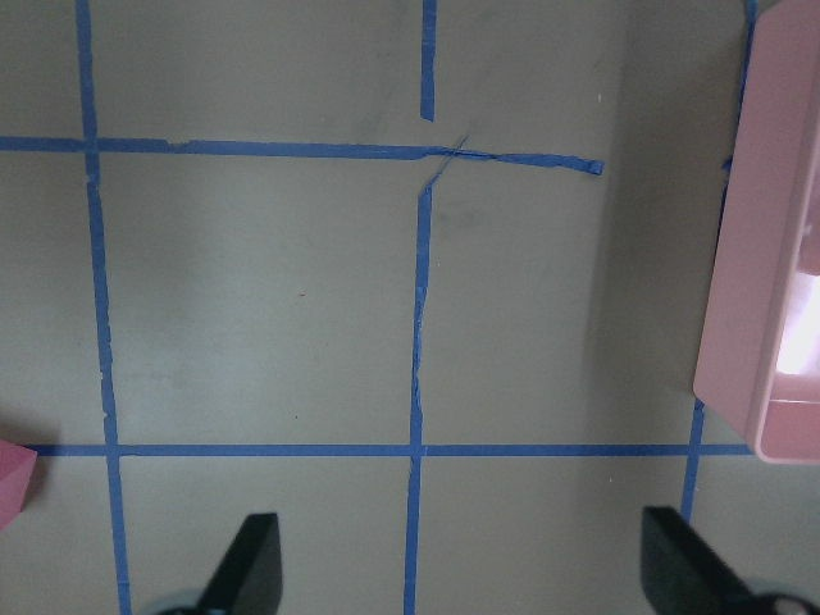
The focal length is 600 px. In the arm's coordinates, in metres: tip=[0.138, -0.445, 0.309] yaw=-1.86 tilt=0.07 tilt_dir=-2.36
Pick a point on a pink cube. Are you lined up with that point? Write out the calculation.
Pink cube: at (16, 458)
Spot straight below the gripper: (406, 329)
Offset right in the picture: about -0.300 m
Offset up in the picture: about -0.086 m
Picture right, in the arm's axes = (cos(yaw), sin(yaw)) = (cos(-1.86), sin(-1.86)) = (-0.285, -0.958)
Picture up, in the arm's axes = (-sin(yaw), cos(yaw)) = (0.958, -0.285)
Move = offset right * picture right + offset up * picture up = -0.300 * (-0.285, -0.958) + (-0.086) * (0.958, -0.285) = (0.003, 0.312) m
New position = tip + move = (0.138, -0.445) + (0.003, 0.312) = (0.141, -0.133) m
Length of the move = sqrt(0.003^2 + 0.312^2) = 0.312 m
Lined up (within 0.02 m)? 0.312 >= 0.02, so no
